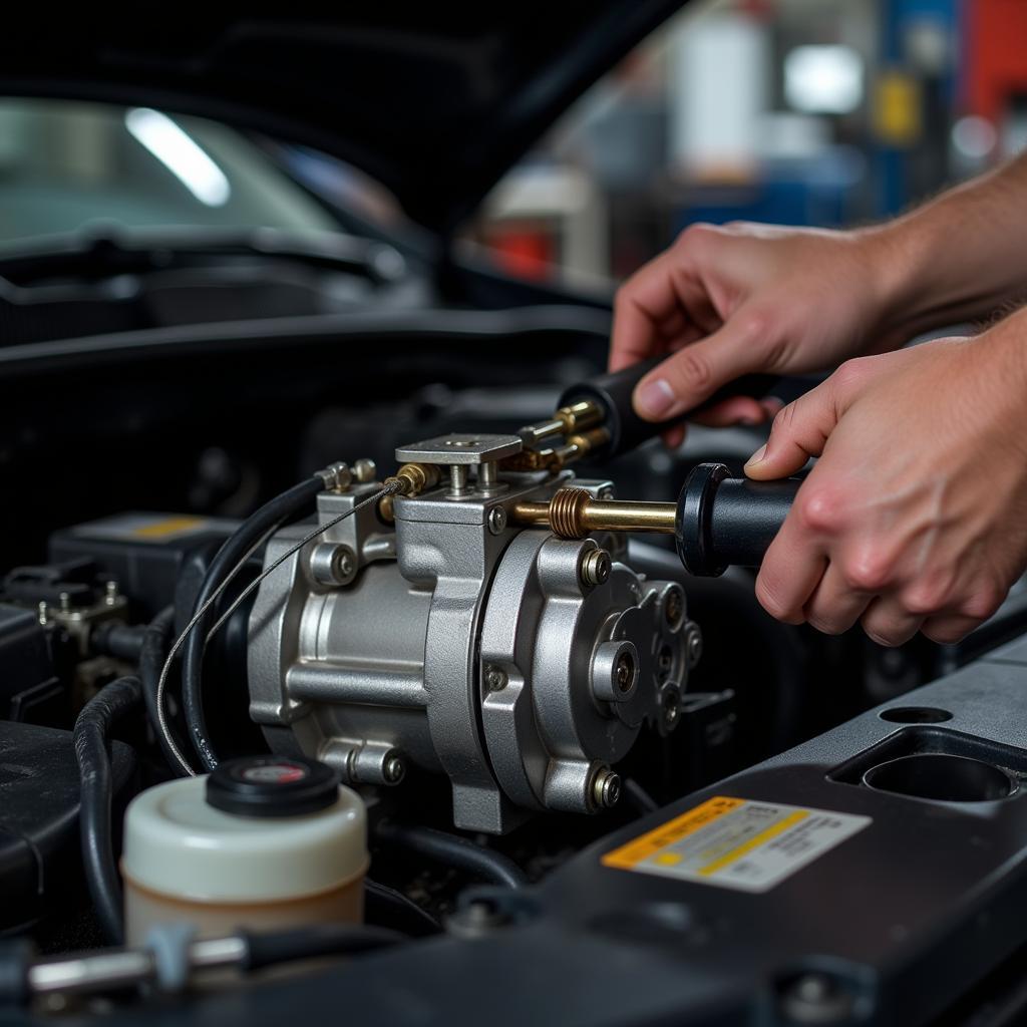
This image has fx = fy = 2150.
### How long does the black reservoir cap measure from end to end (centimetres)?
5.1 centimetres, roughly.

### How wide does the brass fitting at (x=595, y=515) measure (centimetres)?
1.6 centimetres

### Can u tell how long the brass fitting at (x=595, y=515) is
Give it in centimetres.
That's around 7.4 centimetres.

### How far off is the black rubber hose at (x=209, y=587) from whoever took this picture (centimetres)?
101.3 centimetres, roughly.

